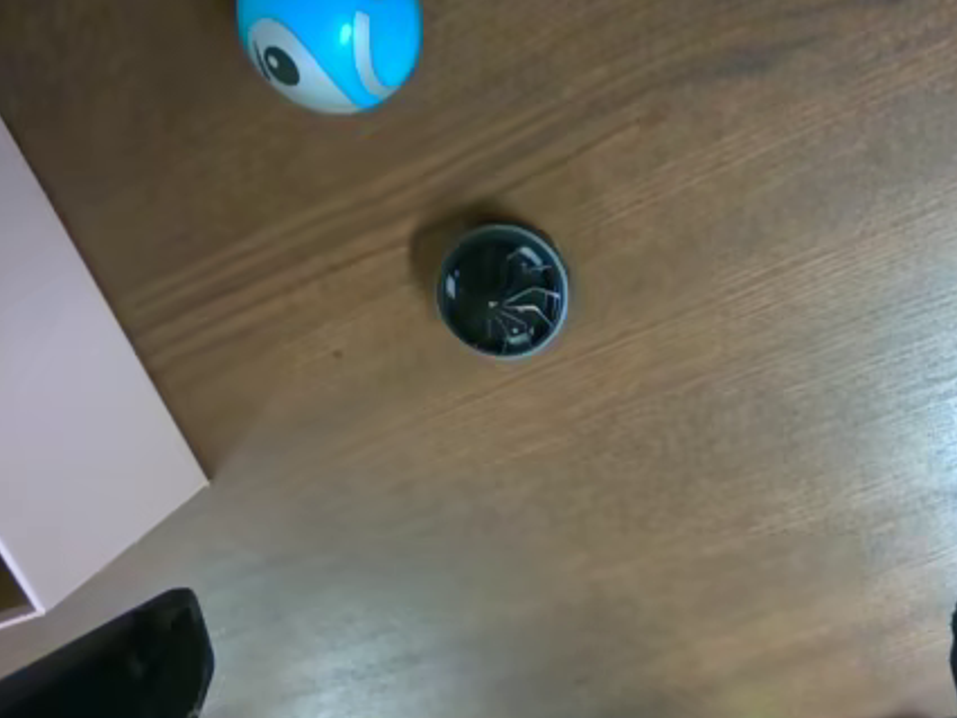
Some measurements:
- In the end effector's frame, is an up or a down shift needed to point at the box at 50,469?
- Down
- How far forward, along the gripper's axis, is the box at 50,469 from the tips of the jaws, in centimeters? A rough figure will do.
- 15 centimeters
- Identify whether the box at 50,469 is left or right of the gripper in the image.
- Left
